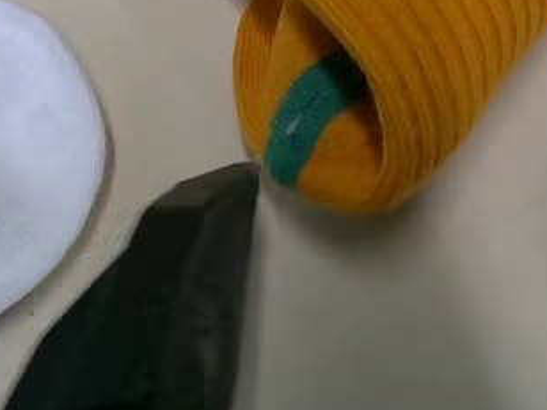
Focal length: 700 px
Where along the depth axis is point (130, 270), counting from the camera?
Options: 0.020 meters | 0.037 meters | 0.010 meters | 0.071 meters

0.071 meters

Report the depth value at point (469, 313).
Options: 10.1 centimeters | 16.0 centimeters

10.1 centimeters

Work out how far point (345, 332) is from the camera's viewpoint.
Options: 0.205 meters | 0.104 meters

0.104 meters

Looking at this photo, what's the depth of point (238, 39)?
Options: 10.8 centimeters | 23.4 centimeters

10.8 centimeters

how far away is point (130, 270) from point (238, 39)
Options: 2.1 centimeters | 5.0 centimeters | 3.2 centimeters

5.0 centimeters

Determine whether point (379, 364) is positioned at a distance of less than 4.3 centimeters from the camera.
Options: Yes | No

No

